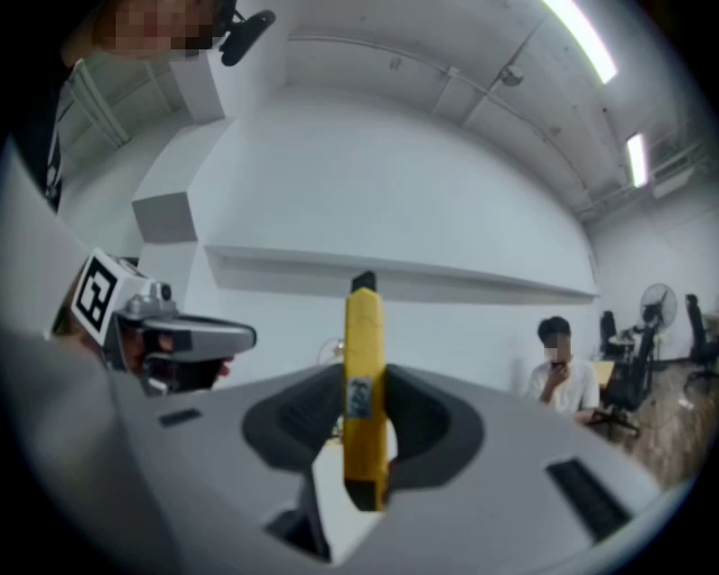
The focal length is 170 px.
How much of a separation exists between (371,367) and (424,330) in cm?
82.2

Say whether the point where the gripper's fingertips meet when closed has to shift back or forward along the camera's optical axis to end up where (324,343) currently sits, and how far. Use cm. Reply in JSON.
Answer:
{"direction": "forward", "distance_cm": 62.3}

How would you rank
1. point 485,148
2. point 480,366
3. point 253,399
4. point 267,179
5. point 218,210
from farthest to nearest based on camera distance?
point 485,148 → point 480,366 → point 267,179 → point 218,210 → point 253,399

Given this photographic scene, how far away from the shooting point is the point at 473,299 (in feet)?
3.156

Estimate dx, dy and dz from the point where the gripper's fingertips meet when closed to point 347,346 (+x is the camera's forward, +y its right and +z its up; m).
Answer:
(0.009, -0.004, 0.008)

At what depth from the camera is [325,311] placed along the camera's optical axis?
0.762 m

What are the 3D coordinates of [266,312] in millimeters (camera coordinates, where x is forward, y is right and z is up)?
(702, -442, -136)

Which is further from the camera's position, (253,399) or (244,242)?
(244,242)

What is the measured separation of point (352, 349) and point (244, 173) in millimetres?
979

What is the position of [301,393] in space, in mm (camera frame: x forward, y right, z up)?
(67, -29, -51)

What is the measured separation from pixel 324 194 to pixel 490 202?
114.2 centimetres

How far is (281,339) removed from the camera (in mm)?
691

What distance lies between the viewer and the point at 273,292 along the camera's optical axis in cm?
72.7

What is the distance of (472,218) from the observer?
88.3 centimetres

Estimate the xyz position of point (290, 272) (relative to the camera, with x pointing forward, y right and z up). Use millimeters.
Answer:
(764, -349, 51)

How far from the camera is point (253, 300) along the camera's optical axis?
0.699 m

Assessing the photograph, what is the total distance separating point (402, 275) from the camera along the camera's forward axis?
886mm

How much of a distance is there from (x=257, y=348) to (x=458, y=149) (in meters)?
1.927

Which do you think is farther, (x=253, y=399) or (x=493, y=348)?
(x=493, y=348)

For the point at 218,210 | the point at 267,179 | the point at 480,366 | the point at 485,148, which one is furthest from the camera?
the point at 485,148

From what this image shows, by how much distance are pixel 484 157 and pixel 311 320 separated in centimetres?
196.6

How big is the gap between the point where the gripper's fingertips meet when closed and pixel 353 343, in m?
0.014

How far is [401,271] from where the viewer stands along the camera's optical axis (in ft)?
2.874

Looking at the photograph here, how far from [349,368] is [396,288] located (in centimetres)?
77.4

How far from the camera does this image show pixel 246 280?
27.93 inches

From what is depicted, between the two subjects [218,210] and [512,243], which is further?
[512,243]

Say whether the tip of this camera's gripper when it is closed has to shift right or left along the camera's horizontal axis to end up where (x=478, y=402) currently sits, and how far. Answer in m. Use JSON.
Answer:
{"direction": "right", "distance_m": 0.051}
